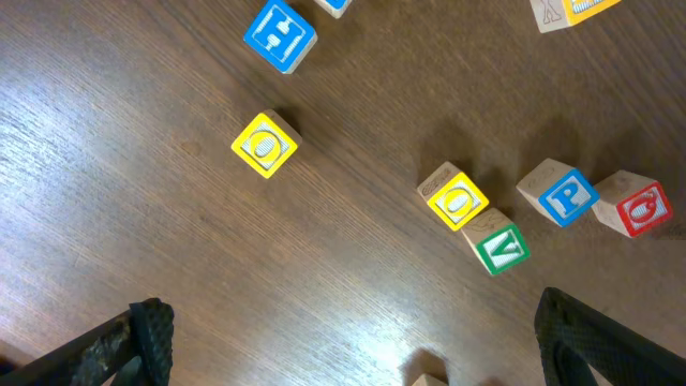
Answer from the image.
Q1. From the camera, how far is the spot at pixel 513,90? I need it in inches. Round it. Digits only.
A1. 9

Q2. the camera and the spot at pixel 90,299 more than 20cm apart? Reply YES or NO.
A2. YES

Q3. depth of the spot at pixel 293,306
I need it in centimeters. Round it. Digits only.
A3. 28

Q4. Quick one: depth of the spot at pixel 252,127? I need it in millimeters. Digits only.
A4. 209

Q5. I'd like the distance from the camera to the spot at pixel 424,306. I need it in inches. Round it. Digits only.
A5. 11

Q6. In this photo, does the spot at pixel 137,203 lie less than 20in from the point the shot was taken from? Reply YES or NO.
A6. YES

